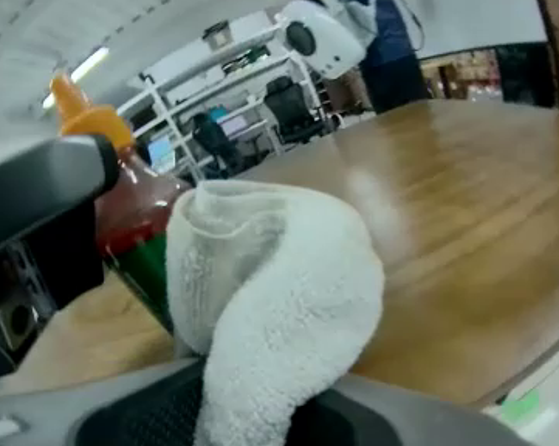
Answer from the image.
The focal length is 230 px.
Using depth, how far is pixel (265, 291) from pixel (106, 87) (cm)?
approximately 445.7 cm
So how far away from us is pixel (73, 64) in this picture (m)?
approximately 2.086 m
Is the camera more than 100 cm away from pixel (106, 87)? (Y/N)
Y
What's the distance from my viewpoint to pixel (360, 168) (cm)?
approximately 32.4 cm
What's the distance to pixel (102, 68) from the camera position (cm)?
approximately 247.8 cm
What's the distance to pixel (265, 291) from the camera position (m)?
approximately 0.076 m
